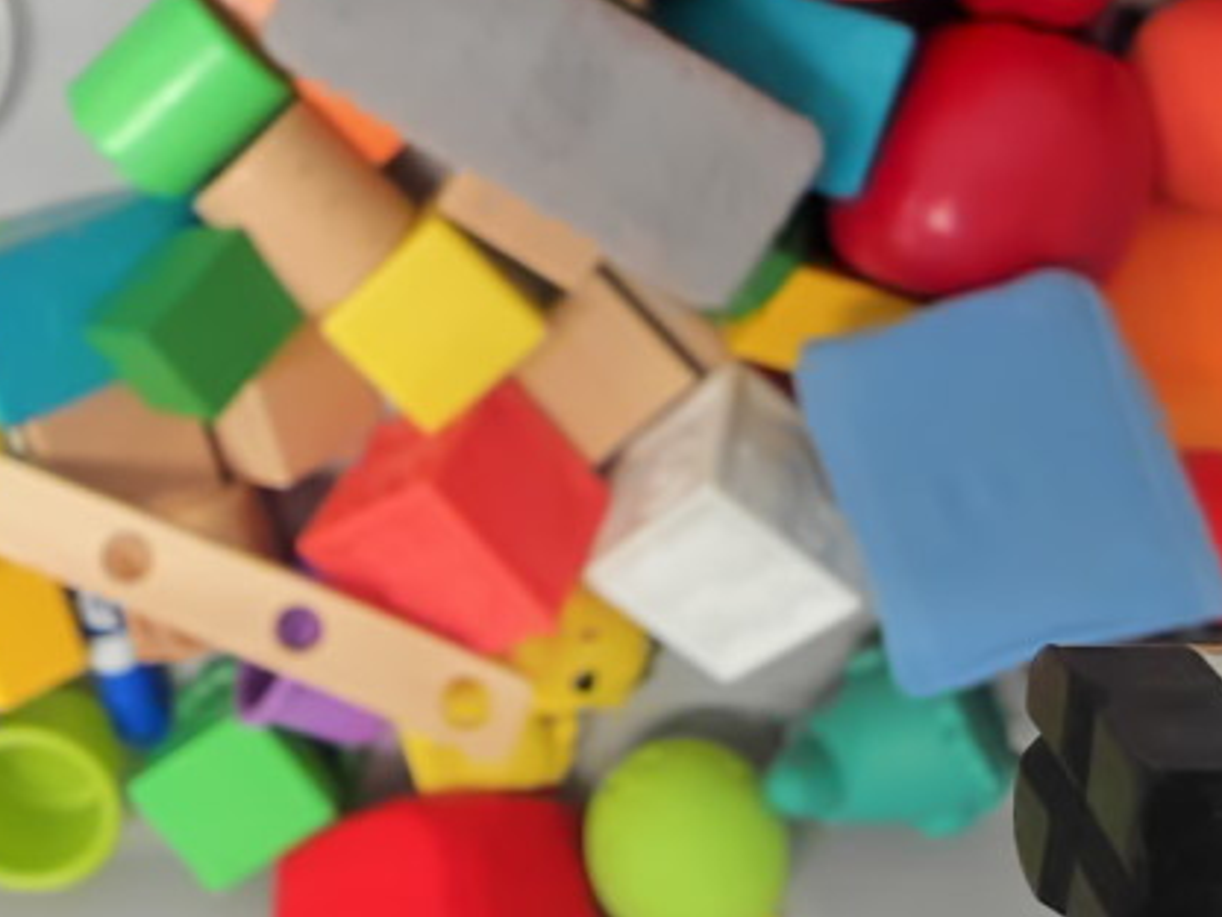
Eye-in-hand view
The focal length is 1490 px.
[request] So how far away from us is the white cube seen at (x=732, y=527) in this picture, in cm?
[reply] around 39.5cm
[request] So how far away from us is the small green cube seen at (x=230, y=792) in this picture, in cm?
[reply] around 45.3cm
[request] So how far away from us is the green ball seen at (x=685, y=836) in this picture, in cm?
[reply] around 44.3cm
[request] So how far away from us is the yellow cube seen at (x=430, y=324) in this picture, in cm?
[reply] around 39.6cm
[request] So how far away from us is the red block seen at (x=439, y=897) in this picture, in cm?
[reply] around 42.4cm
